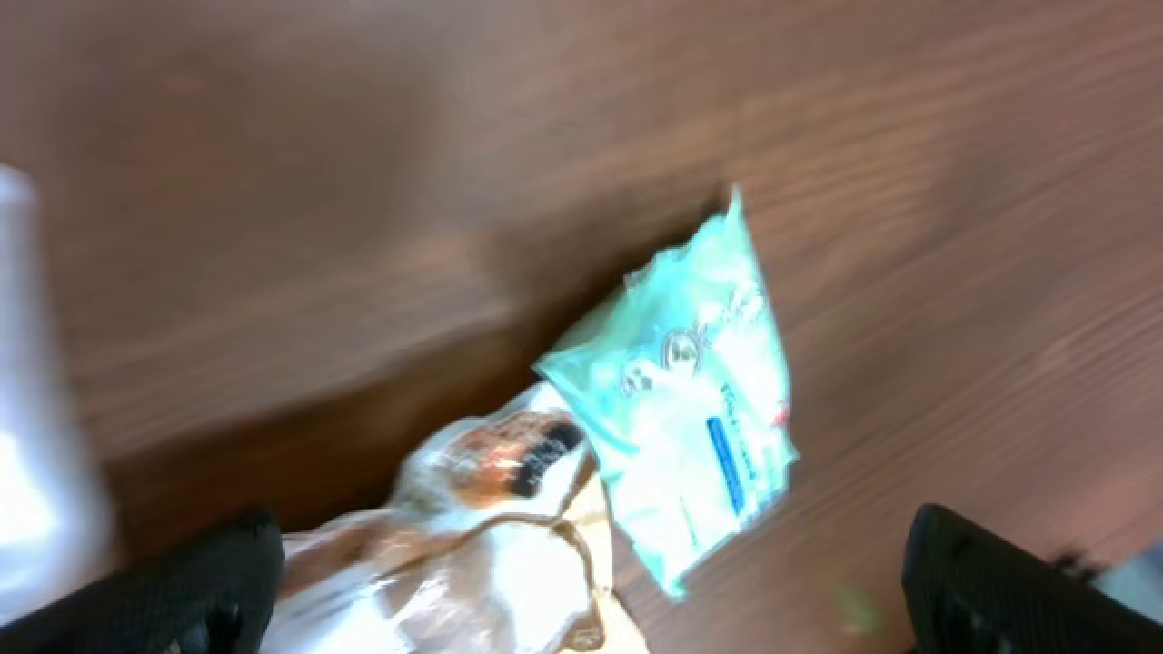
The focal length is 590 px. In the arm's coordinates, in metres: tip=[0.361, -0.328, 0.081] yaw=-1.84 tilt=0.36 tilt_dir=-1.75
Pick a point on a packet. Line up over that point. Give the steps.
Packet: pixel (664, 369)
Where the gripper would land: (473, 325)
Gap right in the image ≈ 0.047 m
Gap up in the image ≈ -0.008 m
Image right, in the arm's axes = (cos(yaw), sin(yaw)) = (cos(-1.84), sin(-1.84)) = (-0.266, -0.964)
Image up, in the arm's axes = (-sin(yaw), cos(yaw)) = (0.964, -0.266)
Move = gap right × image right + gap up × image up = 0.047 × (-0.266, -0.964) + (-0.008) × (0.964, -0.266) = (-0.020, -0.043) m
Target = tip + move = (0.361, -0.328) + (-0.020, -0.043) = (0.341, -0.371) m
Length of the move = √((-0.020)² + (-0.043)²) = 0.047 m
Lined up to begin with (within 0.02 m)? 0.047 ≥ 0.02, so no
